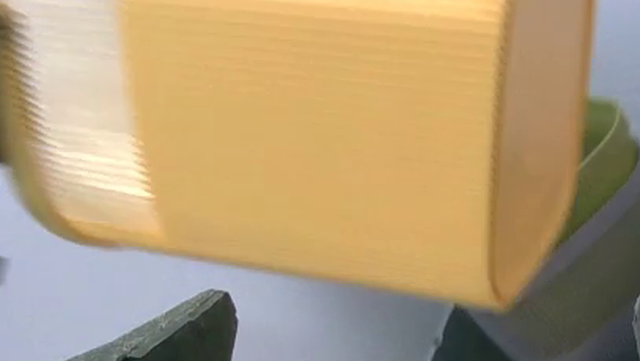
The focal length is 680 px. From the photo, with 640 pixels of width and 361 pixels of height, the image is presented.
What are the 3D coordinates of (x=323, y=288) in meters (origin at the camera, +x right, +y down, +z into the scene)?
(0.007, 0.148, 0.939)

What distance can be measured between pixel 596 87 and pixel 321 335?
512mm

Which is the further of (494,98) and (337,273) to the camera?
(337,273)

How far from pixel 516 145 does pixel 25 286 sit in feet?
2.04

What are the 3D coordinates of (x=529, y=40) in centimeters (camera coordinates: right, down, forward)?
(10.3, -6.9, 32.7)

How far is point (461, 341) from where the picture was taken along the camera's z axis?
2.937ft

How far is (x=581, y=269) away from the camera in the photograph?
0.59m

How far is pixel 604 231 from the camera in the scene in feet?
1.91

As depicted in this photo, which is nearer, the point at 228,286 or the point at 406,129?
the point at 406,129

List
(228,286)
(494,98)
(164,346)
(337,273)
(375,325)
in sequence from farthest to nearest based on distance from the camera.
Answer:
(375,325) > (228,286) > (337,273) > (494,98) > (164,346)

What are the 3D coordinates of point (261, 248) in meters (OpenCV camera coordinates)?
(-0.030, 0.038, 0.380)

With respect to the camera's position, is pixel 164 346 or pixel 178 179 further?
pixel 178 179

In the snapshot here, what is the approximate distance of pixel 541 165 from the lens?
0.37 meters

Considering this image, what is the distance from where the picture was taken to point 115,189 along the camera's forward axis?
401 mm

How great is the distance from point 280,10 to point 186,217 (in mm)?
128

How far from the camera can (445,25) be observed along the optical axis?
1.002ft

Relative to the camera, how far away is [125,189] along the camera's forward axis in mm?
398

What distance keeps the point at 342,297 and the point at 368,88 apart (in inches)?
25.97

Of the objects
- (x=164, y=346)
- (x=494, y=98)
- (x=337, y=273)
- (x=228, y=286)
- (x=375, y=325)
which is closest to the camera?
(x=164, y=346)

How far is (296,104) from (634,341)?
0.46m

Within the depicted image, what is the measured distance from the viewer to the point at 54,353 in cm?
78.9

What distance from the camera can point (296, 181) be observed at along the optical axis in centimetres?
35.3

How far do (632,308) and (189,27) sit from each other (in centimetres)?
48.4
